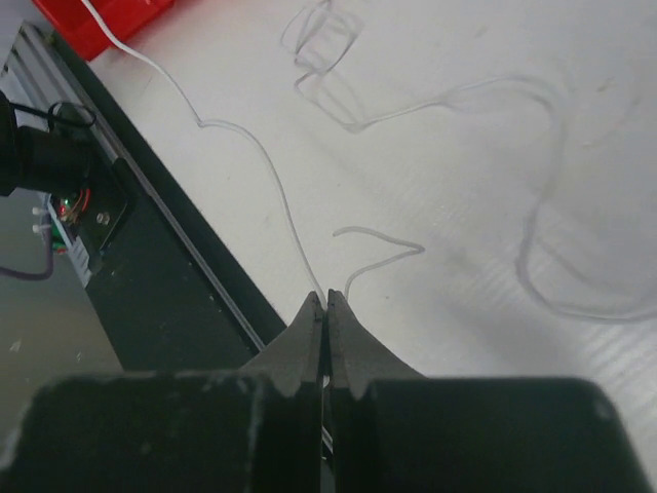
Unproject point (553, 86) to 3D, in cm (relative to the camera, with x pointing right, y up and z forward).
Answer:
(12.2, 9.0, 21.6)

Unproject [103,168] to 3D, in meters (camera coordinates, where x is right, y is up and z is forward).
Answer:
(-0.238, 0.087, 0.418)

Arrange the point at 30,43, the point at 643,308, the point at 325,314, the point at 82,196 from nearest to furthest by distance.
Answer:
the point at 325,314
the point at 643,308
the point at 82,196
the point at 30,43

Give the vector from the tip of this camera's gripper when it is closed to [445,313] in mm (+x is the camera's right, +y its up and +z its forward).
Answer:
(69, -19, 85)

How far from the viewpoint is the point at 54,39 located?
54.9 cm

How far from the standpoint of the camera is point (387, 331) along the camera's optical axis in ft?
0.824

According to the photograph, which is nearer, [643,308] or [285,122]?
[643,308]

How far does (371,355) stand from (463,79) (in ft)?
0.699

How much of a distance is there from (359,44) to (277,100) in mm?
76

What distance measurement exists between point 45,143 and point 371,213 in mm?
339

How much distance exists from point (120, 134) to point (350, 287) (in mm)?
321

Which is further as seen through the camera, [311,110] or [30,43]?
[30,43]

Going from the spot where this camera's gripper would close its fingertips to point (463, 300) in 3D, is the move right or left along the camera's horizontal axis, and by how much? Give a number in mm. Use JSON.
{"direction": "right", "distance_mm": 78}

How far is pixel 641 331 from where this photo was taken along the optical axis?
0.187 m

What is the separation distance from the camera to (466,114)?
0.783ft

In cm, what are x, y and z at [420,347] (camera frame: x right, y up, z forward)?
(5.4, -5.7, 23.9)

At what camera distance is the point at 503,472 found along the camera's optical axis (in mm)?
29

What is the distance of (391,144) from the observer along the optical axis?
0.858 ft

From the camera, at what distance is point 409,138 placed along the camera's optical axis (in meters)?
0.256

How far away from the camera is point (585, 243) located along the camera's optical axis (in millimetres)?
202

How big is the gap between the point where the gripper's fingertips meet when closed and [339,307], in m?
0.026

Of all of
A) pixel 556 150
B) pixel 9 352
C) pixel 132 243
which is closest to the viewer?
pixel 556 150

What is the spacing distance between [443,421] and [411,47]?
27.6cm

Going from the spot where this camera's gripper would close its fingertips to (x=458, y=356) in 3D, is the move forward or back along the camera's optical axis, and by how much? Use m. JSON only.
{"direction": "forward", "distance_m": 0.078}

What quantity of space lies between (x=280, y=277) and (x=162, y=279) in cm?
13.1

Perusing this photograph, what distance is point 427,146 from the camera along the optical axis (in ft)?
0.817

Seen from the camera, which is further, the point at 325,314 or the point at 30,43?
the point at 30,43
